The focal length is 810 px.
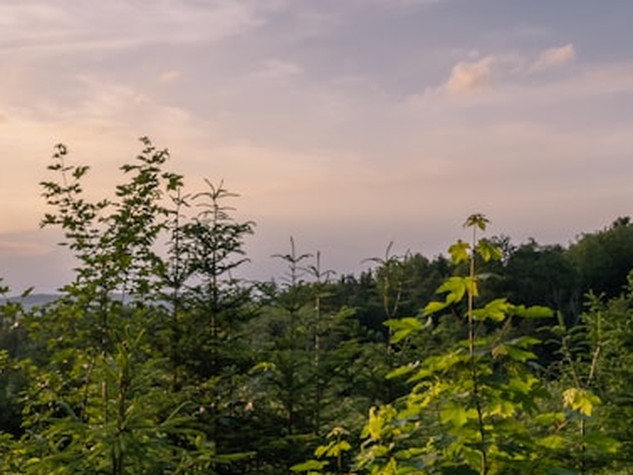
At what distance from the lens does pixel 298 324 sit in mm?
12966

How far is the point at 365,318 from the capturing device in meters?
52.1

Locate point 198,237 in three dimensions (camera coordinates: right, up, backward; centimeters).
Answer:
(-174, -1, -1183)

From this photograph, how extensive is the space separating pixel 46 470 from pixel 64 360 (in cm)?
544

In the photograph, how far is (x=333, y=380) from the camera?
1229cm

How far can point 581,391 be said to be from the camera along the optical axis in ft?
15.6

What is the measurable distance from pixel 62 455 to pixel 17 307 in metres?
6.80

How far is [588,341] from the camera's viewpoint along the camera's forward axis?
14668 millimetres

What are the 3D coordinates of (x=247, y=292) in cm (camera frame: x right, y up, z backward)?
(-102, -81, -1172)

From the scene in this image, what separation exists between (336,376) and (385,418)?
7935 millimetres

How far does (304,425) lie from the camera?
11626 mm

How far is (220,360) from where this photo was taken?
11.4 meters

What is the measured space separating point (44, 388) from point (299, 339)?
4716 millimetres

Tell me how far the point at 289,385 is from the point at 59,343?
11.0 ft

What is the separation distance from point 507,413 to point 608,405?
26.7 feet

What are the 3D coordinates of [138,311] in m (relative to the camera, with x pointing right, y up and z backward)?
(-2.45, -1.01, -10.87)

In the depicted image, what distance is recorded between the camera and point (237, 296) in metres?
11.7

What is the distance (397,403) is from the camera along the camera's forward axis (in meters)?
4.72
